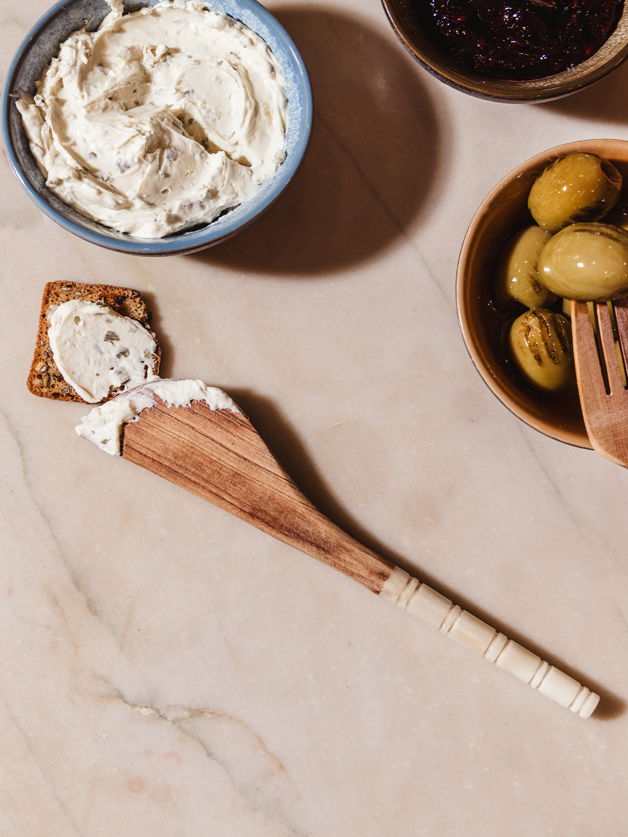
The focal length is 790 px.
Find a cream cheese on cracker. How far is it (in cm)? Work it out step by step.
Pixel: (100, 349)
Edges: (50, 320), (150, 379)
Apparent size = sqrt((150 - 50)^2 + (379 - 320)^2) = 116 px
True size ≈ 3.4 cm
Depth = focal length * true size / apparent size = 790 * 3.4 / 116 = 23.2 cm
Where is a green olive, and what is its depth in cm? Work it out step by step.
Pixel: (573, 191)
Edges: (530, 211), (618, 171)
Apparent size = sqrt((618 - 530)^2 + (211 - 171)^2) = 97 px
True size ≈ 2.4 cm
Depth = focal length * true size / apparent size = 790 * 2.4 / 97 = 19.5 cm
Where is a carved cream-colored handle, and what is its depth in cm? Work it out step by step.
Pixel: (488, 642)
Edges: (388, 580), (594, 707)
Apparent size = sqrt((594 - 388)^2 + (707 - 580)^2) = 242 px
True size ≈ 7.1 cm
Depth = focal length * true size / apparent size = 790 * 7.1 / 242 = 23.2 cm
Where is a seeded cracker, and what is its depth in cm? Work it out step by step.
Pixel: (88, 293)
Edges: (29, 388), (121, 288)
Apparent size = sqrt((121 - 29)^2 + (388 - 288)^2) = 136 px
True size ≈ 4.1 cm
Depth = focal length * true size / apparent size = 790 * 4.1 / 136 = 23.8 cm
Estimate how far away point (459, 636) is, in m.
0.234
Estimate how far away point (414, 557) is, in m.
0.242
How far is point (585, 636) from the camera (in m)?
0.241
